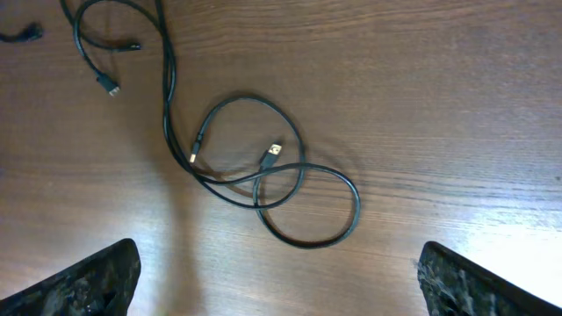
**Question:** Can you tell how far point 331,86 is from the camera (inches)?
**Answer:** 11.4 in.

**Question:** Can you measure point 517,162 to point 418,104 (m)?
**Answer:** 0.102 m.

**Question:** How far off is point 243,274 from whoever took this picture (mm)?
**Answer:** 405 mm.

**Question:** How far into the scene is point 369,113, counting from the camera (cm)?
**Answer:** 28.6 cm.

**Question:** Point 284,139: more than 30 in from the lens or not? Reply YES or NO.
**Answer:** NO.

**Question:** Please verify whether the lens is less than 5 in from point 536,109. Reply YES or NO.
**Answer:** NO.

